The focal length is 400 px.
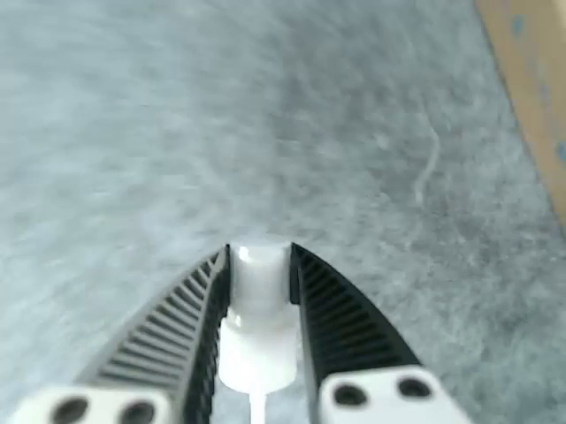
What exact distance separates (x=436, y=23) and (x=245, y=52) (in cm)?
9.4

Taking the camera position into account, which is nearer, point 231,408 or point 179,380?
point 179,380

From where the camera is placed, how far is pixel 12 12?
0.231 m

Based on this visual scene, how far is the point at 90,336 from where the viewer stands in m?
0.241

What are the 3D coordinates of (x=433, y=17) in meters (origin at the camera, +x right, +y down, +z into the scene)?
(0.075, -0.092, 0.192)

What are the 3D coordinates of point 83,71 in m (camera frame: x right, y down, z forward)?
(-0.108, -0.079, 0.229)

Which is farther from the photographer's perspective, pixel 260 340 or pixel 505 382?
pixel 505 382

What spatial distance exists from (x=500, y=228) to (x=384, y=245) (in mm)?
56

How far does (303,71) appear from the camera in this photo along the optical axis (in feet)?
0.672

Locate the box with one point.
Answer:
(531, 80)

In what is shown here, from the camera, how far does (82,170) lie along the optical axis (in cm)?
23.5

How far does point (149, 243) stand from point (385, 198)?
13.2cm

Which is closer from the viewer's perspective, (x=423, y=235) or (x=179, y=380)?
(x=179, y=380)

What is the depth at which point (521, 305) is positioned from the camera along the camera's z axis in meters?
0.197

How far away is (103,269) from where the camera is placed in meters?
0.237

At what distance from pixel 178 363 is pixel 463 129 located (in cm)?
17.2

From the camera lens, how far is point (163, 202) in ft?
0.745

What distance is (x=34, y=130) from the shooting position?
0.778 feet
